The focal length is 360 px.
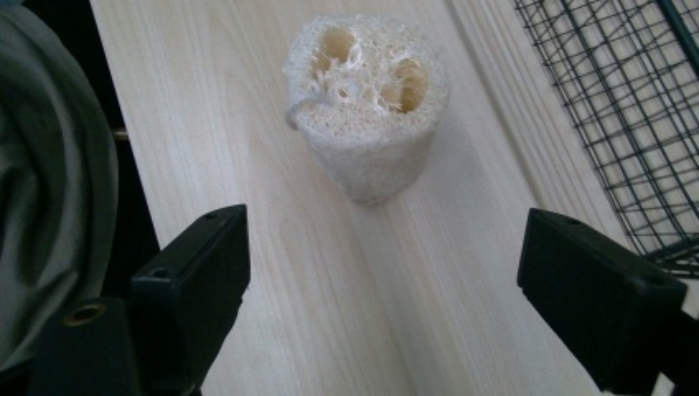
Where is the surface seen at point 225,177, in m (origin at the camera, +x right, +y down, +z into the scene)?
(-0.071, -0.012, 0.206)

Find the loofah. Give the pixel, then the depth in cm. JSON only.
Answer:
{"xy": [368, 103], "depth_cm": 12.4}

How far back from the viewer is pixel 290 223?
20.1 centimetres

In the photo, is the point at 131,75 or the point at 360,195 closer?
the point at 360,195

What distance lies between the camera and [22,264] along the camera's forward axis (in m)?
0.236

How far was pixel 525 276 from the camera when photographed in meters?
0.095

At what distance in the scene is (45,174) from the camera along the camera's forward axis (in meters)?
0.270

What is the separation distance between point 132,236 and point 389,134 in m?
0.269

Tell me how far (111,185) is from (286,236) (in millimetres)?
195

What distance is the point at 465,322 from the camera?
19.1 cm

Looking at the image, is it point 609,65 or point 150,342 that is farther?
point 609,65

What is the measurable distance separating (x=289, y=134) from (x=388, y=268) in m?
0.095

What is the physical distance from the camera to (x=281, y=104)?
8.32 inches

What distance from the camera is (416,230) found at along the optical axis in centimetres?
19.9

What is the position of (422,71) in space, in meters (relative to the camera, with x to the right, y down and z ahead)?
(0.027, -0.046, 0.130)

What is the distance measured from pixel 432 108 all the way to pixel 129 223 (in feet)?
0.933

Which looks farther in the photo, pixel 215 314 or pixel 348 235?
pixel 348 235

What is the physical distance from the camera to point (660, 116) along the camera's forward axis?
0.664ft
